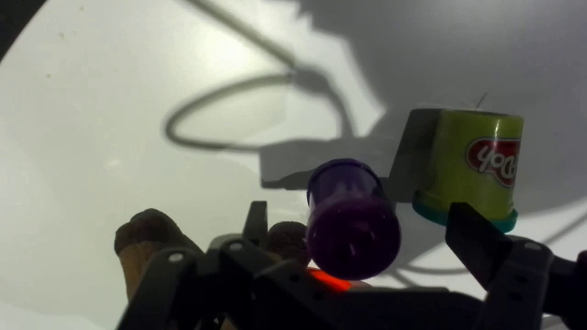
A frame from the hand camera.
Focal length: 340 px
please estimate depth for the upright purple container at (353,243)
(A) 8 cm (B) 6 cm (C) 11 cm (D) 16 cm
D
gripper aperture needed for the upright purple container at (353,243)?
(A) 3 cm (B) 4 cm
B
So how far away from us is the green Play-Doh tub at (474,160) in this picture?
(A) 31 cm (B) 8 cm (C) 16 cm
C
